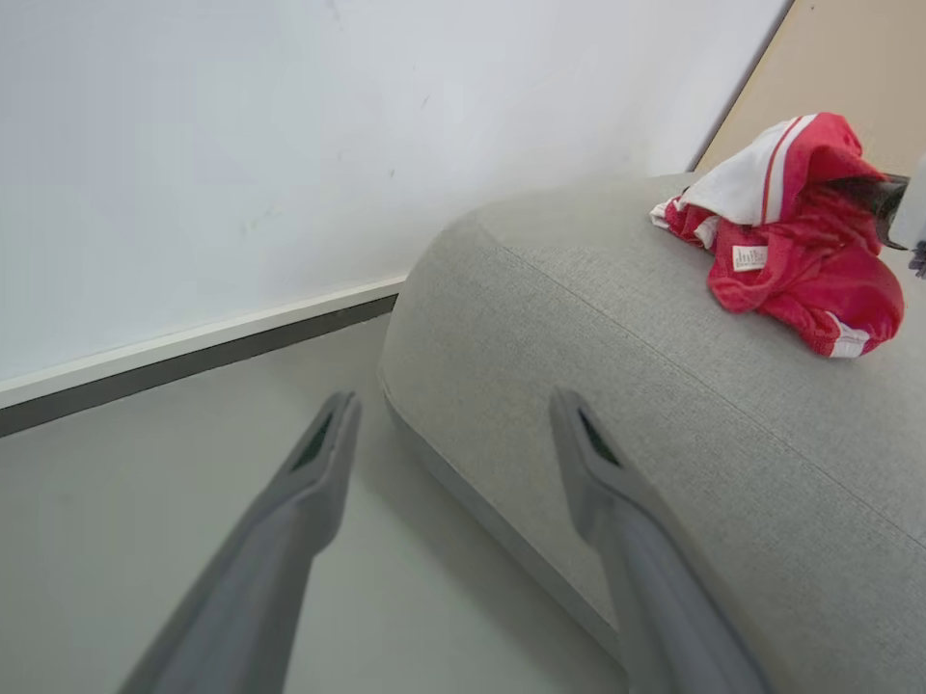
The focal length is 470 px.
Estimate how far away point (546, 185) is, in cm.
93.8
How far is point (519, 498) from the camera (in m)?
0.430
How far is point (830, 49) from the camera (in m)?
1.134
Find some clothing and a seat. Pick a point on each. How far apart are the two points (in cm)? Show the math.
Clothing: pixel (792, 250), depth ≈ 36.3 cm
Seat: pixel (676, 452), depth ≈ 32.9 cm
Difference in the image plane ≈ 18.9 cm
Depth difference = 36.3 - 32.9 = 3.4 cm
Total distance = √(difference in the image plane² + depth difference²) = √(18.9² + 3.4²) = 19.2 cm
